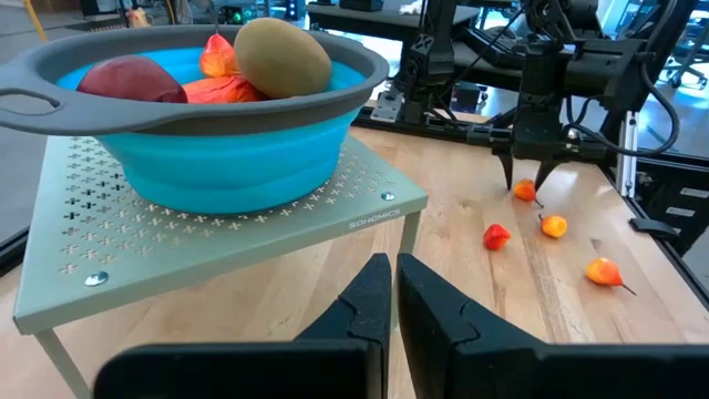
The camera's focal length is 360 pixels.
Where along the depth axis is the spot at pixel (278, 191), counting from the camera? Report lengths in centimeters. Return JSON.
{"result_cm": 20.3}
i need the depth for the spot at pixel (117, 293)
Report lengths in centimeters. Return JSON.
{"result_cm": 16.5}
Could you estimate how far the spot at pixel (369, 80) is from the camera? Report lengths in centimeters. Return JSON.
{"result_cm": 19.2}
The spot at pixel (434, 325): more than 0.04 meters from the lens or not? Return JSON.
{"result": true}
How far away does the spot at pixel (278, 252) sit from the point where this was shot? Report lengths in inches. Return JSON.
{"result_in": 8.1}
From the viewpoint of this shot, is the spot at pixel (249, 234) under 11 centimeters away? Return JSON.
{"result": false}
